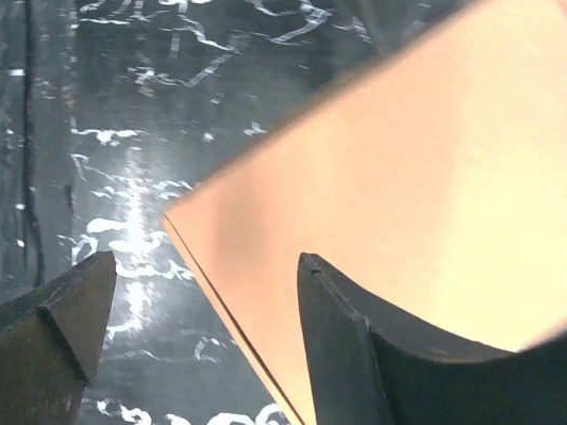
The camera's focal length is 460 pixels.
Give the lateral move that would center the gripper on the cardboard at (469, 176). -> Right by 0.147m.
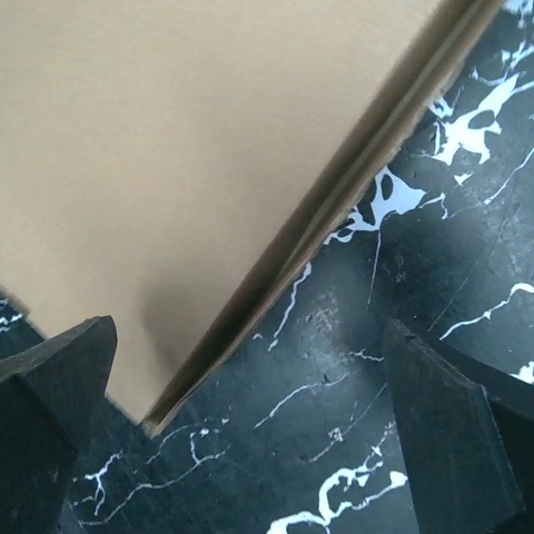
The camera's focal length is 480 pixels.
Give the lateral move that would center the gripper on the cardboard at (137, 145). -> Left by 0.036m.
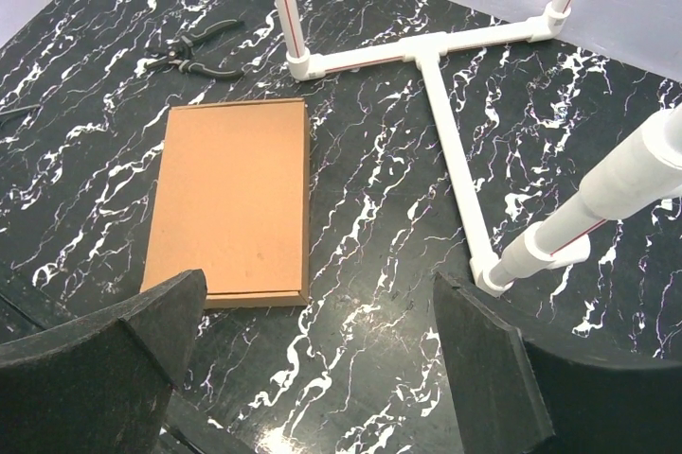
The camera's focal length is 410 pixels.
Give the lateral move that would center the gripper on the box at (229, 226). -> Left by 0.115m.
